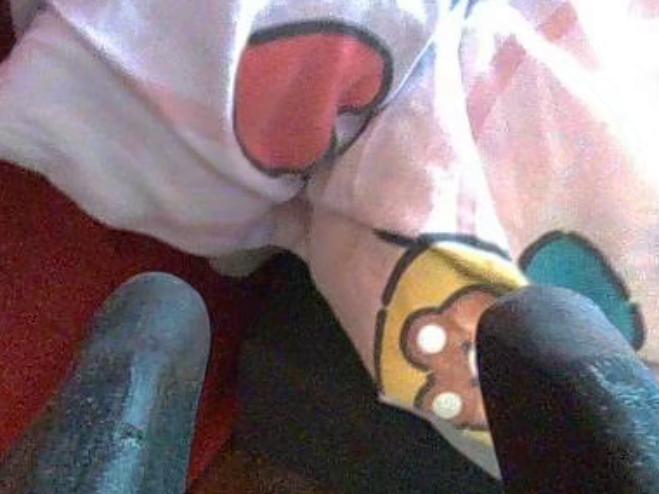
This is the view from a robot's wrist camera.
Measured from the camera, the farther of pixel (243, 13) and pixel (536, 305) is pixel (243, 13).
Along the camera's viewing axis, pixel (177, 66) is 21 cm out.
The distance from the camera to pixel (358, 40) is 23 cm.
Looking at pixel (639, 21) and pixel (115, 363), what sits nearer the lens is pixel (115, 363).
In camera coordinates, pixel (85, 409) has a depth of 6 cm.
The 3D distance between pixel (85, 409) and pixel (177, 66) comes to 16 cm.
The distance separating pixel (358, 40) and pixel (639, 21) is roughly 10 cm.
